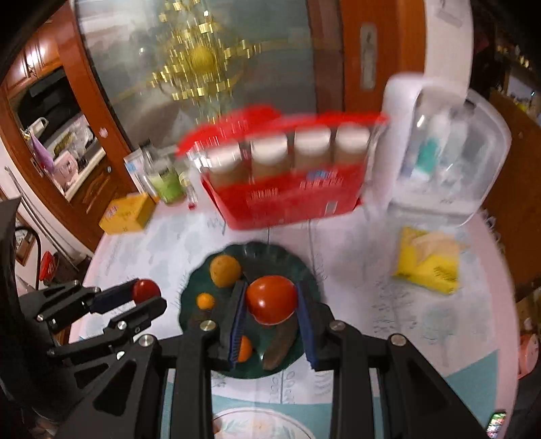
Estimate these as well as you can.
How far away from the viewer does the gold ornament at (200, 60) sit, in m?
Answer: ~0.307 m
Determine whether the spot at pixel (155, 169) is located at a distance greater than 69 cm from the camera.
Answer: No
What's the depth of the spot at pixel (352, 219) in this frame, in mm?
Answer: ~408 mm
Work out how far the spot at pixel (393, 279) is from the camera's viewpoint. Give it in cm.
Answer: ~31.8 cm
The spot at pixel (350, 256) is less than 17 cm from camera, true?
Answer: No
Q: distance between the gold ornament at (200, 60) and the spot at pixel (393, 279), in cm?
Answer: ~58.2 cm
